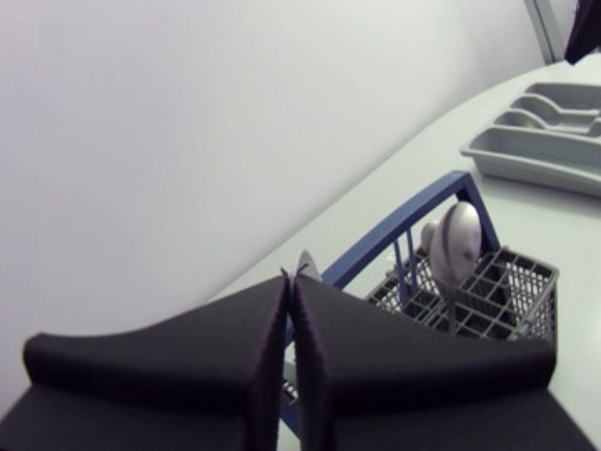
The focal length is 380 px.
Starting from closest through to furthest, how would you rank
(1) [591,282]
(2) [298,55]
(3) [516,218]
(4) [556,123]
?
(1) [591,282]
(3) [516,218]
(4) [556,123]
(2) [298,55]

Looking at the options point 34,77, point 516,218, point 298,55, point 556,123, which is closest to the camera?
point 516,218

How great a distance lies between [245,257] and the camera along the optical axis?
2.513 ft

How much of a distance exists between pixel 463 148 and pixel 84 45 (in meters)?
0.693

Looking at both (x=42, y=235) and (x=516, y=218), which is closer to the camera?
(x=516, y=218)

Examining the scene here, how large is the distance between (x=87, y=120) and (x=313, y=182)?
0.473 metres

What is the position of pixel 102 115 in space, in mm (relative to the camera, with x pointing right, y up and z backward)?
(-353, 188, -584)

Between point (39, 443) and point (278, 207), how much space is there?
74.7 cm

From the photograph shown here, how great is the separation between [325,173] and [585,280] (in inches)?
22.52

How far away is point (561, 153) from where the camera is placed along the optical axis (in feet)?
1.582

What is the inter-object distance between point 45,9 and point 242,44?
39.6 cm

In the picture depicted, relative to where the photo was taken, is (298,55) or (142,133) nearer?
(142,133)

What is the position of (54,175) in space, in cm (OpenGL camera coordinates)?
(-43.9, 7.8, -56.7)

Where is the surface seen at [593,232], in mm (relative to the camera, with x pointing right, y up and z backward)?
(365, -20, -367)

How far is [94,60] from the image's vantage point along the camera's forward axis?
553 mm

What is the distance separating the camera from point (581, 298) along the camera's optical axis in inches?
12.54

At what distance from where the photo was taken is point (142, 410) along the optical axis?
0.041 metres

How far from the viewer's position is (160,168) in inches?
25.73

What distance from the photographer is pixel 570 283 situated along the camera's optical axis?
342mm

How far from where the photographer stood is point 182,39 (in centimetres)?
61.3

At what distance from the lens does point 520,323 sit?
0.229 meters

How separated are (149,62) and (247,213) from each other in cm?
35.1

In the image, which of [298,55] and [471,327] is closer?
[471,327]
